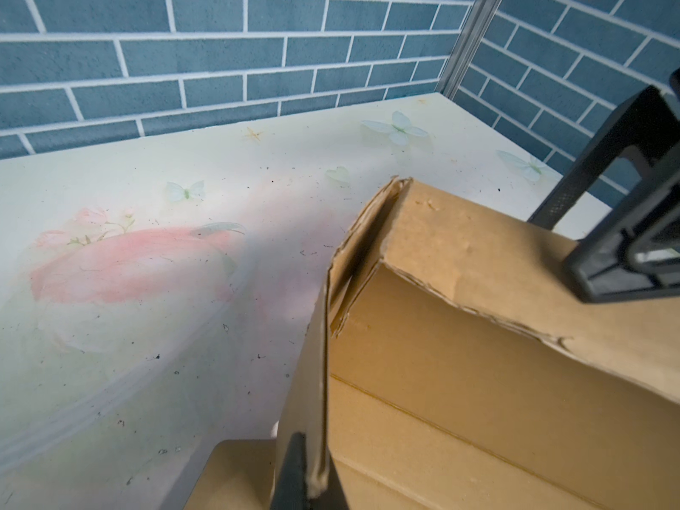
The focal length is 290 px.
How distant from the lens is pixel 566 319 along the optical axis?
0.315 feet

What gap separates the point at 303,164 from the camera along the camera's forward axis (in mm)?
399

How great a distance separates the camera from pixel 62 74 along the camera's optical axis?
0.967ft

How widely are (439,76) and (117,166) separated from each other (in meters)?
0.681

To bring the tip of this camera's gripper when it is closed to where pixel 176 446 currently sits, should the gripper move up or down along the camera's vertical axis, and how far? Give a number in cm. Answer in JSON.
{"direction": "down", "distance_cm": 6.0}

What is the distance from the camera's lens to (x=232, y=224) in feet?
0.985

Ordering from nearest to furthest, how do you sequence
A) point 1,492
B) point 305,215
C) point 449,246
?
point 449,246
point 1,492
point 305,215

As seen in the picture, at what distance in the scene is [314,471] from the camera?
68 millimetres

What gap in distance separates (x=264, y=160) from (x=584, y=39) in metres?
0.571

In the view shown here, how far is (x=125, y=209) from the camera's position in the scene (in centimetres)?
27.6

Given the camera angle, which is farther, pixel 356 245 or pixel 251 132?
pixel 251 132

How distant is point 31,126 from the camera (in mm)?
301

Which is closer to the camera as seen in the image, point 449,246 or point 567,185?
point 449,246

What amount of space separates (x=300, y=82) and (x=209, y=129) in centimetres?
18.2

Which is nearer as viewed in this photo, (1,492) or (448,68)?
(1,492)

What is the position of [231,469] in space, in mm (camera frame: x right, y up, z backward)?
(-68, -126, -163)

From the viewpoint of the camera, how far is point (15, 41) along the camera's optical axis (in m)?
0.260

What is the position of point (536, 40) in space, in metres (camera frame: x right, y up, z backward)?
(0.348, 0.361, -0.605)

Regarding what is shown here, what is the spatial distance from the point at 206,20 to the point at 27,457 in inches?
17.19

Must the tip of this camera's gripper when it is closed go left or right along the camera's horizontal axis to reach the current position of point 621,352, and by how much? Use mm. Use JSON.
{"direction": "right", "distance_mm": 95}

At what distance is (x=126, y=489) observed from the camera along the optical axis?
0.147 m

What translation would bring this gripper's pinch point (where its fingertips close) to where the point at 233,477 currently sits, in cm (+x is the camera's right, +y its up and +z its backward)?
(-5.4, -7.0, -7.2)

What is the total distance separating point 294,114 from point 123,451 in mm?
507

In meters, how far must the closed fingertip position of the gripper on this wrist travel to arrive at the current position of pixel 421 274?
0.064

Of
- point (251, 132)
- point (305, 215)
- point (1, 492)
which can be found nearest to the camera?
point (1, 492)

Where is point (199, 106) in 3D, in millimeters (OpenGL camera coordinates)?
(-209, 200, -411)

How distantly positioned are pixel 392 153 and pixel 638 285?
40.9 centimetres
